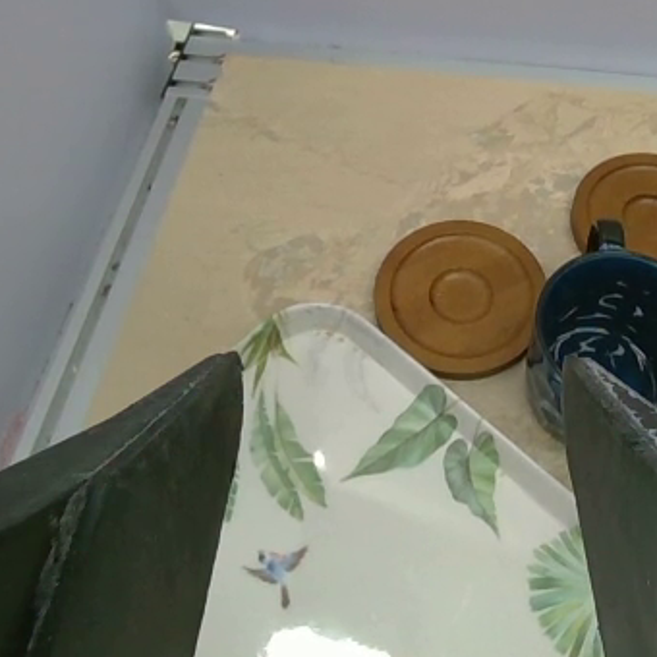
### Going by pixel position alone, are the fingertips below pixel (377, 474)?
no

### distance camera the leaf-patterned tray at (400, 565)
391 mm

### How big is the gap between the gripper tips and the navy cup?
293 mm

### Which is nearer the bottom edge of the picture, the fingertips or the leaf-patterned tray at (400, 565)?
the leaf-patterned tray at (400, 565)

